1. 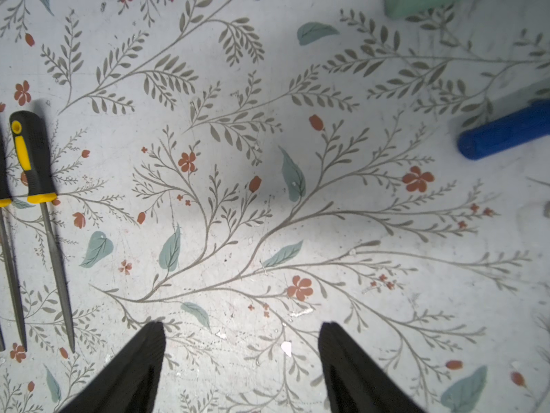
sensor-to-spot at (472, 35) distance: 13.9 cm
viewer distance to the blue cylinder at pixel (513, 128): 12.9 cm
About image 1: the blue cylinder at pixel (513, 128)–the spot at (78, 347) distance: 31.2 cm
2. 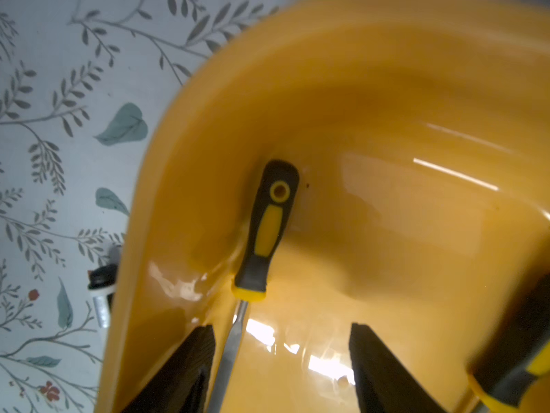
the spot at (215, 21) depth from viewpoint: 10.5 cm
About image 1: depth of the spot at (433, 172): 14.6 cm
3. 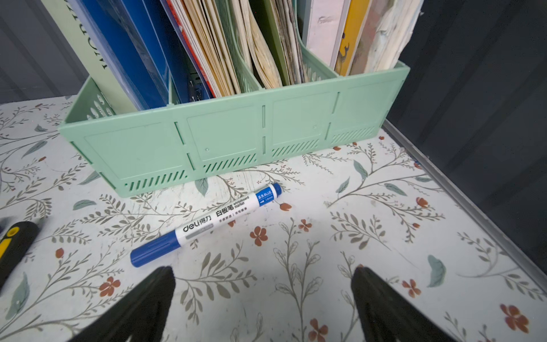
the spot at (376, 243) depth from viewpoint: 18.1 cm
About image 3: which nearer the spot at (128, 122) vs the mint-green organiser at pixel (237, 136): The spot at (128, 122)
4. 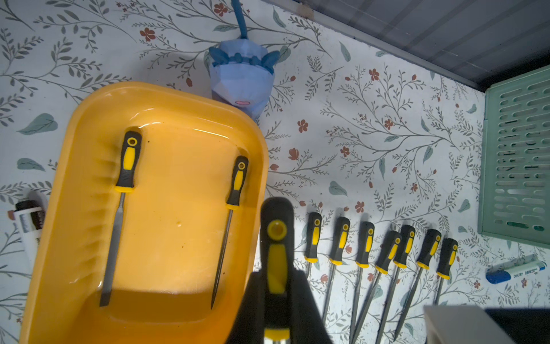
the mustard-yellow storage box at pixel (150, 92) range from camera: 16.7 cm
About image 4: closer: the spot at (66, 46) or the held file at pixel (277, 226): The held file at pixel (277, 226)
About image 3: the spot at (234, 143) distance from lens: 20.8 cm
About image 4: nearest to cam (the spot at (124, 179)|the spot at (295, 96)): The spot at (124, 179)
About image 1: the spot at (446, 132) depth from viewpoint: 14.3 cm
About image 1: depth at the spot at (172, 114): 15.0 cm
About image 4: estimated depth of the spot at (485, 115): 35.7 cm
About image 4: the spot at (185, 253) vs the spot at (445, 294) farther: The spot at (445, 294)
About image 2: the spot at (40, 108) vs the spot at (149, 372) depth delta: 5.5 cm
